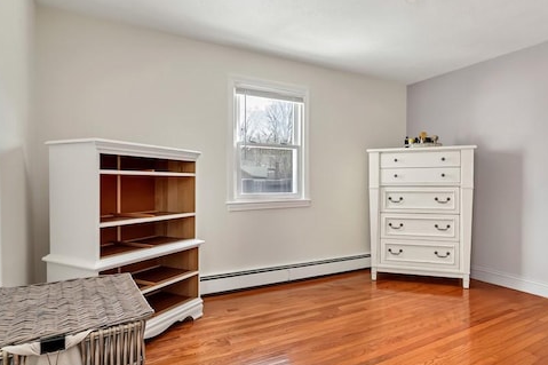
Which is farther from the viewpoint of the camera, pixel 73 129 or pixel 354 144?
pixel 354 144

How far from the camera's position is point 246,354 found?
206cm

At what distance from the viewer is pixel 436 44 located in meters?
3.19

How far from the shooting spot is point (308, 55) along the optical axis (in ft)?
11.6

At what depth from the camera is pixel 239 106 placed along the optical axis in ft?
11.3

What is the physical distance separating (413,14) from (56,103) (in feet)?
8.81

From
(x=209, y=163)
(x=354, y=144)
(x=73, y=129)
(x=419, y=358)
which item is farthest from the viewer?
(x=354, y=144)

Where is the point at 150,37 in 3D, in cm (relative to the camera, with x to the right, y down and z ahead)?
(-100, -118, 298)

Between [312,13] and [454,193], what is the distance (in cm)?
212

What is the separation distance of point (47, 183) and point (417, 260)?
3278 mm

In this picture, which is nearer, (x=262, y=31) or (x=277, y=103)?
(x=262, y=31)

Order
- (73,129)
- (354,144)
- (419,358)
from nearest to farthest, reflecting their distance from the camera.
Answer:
1. (419,358)
2. (73,129)
3. (354,144)

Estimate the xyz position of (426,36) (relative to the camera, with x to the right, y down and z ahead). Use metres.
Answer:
(1.30, -1.24, 3.02)

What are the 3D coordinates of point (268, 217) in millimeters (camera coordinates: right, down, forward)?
(-52, 358, 3533)

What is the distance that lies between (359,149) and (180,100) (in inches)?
82.3

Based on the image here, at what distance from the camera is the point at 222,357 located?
6.63 feet

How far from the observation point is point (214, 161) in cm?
325

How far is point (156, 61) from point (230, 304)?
211 centimetres

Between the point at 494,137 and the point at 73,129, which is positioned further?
the point at 494,137

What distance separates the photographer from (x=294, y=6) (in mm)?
2555

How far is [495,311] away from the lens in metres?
2.69

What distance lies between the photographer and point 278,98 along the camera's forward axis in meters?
3.63

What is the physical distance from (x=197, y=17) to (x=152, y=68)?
0.57m
